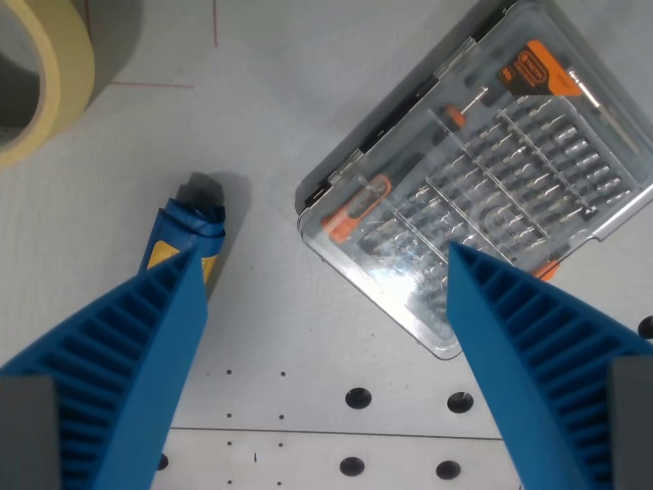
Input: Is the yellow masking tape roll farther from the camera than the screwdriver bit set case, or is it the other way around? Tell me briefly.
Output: My answer is the screwdriver bit set case.
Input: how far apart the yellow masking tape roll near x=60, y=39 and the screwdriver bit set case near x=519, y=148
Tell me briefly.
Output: Around 23.4 cm, point to point.
